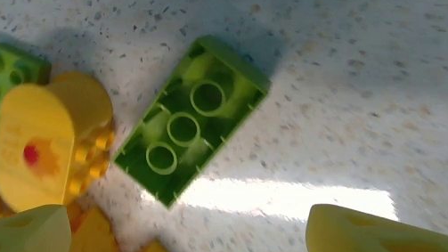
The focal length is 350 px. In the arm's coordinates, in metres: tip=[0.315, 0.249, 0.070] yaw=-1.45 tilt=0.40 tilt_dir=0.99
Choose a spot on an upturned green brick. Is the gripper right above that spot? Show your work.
Upturned green brick: at (191, 120)
Where the gripper would land: (231, 144)
Error right in the image ~ -0.012 m
Error up in the image ~ 0.014 m
Image right, in the arm's axes = (cos(yaw), sin(yaw)) = (cos(-1.45), sin(-1.45)) = (0.121, -0.993)
Image up, in the arm's axes = (-sin(yaw), cos(yaw)) = (0.993, 0.121)
Move = error right * image right + error up * image up = -0.012 * (0.121, -0.993) + 0.014 * (0.993, 0.121) = (0.012, 0.014) m
Target = tip + move = (0.315, 0.249) + (0.012, 0.014) = (0.327, 0.263) m
Distance to move = sqrt(0.012**2 + 0.014**2) = 0.018 m
Lined up (within 0.02 m)? 0.018 < 0.02, so yes
